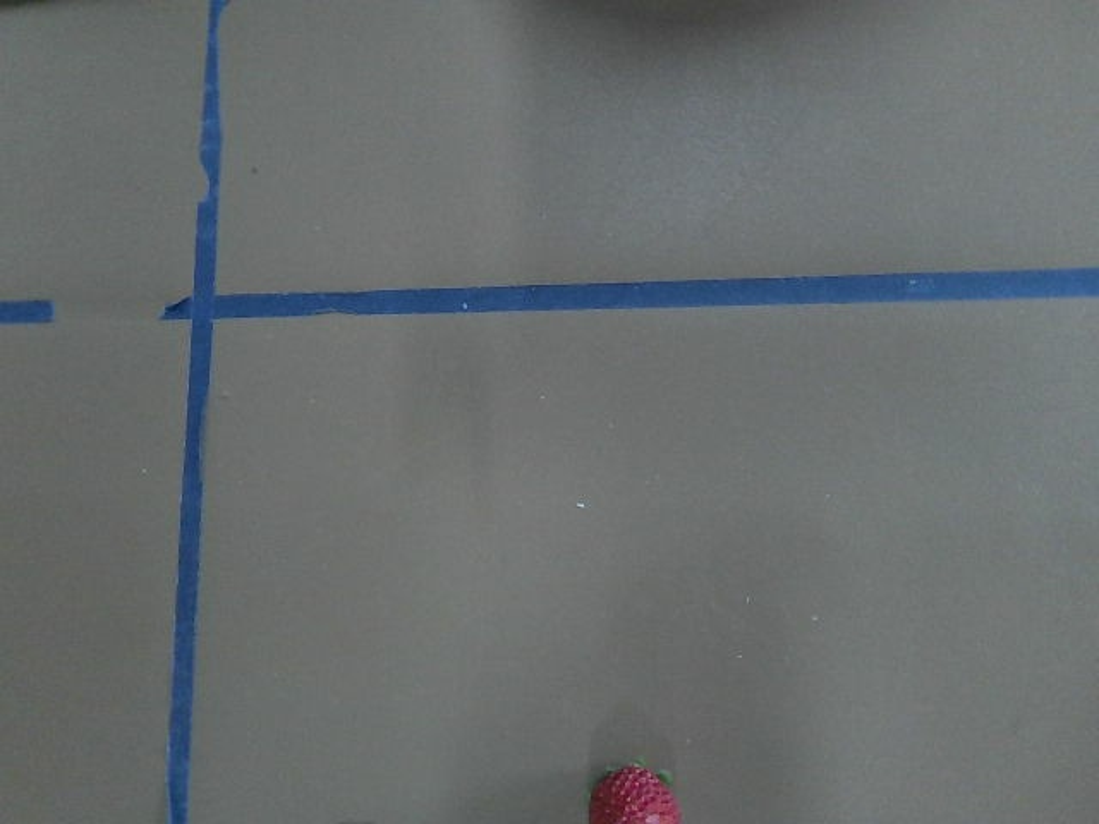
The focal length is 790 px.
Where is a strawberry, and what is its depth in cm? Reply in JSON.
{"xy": [631, 797], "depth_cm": 26.6}
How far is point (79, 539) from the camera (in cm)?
33.2
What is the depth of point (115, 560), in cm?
32.9
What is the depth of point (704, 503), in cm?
29.2
